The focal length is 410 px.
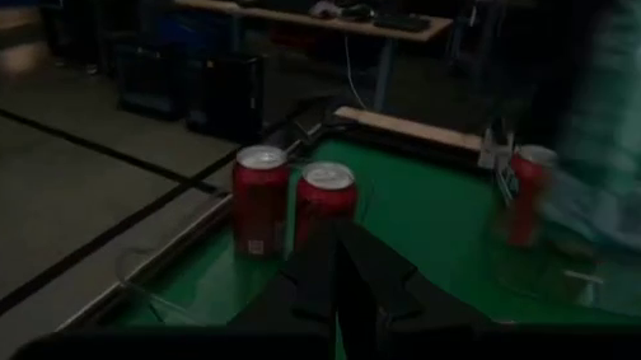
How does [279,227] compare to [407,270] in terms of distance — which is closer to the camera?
[407,270]

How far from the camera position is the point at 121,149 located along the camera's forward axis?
95.86 inches

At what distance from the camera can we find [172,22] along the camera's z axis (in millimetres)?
2954

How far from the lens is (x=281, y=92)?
3.34 m

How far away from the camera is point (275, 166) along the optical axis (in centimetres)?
44.2

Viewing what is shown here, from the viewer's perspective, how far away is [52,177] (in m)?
2.13

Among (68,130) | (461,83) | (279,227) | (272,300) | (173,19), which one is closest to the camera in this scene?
(272,300)

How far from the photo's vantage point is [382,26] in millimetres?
2425

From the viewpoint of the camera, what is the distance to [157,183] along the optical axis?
7.062 feet

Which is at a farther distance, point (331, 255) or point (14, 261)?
point (14, 261)

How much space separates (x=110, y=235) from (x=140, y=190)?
366 millimetres

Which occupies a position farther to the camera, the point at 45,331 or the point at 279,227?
the point at 45,331

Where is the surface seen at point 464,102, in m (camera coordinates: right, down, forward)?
(1.135, -0.616, 3.328)

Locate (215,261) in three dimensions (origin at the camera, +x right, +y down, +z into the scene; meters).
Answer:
(-0.126, 0.097, 0.487)

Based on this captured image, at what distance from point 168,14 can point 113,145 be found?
1.20 m

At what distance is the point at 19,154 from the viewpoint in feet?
7.57

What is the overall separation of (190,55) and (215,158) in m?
0.71

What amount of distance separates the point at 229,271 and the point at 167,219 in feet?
5.14

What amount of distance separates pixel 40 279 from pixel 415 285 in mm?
1873

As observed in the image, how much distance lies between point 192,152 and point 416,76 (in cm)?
229.2

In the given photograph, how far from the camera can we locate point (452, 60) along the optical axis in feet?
11.78

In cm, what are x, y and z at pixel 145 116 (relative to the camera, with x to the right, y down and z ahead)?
(-125.8, -45.6, 285.8)

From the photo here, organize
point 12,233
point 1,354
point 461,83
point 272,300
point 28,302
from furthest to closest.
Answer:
point 461,83 > point 12,233 > point 28,302 > point 1,354 > point 272,300
